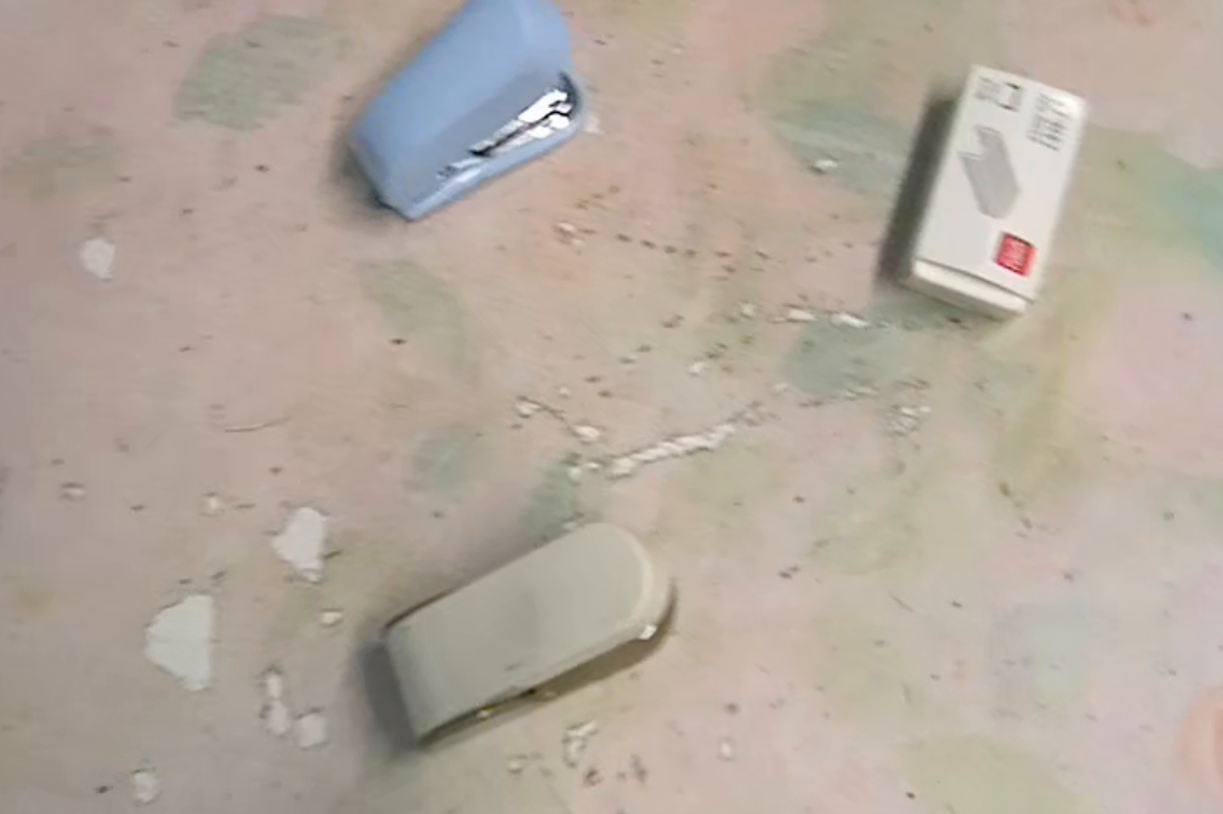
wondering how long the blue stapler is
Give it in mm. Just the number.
60
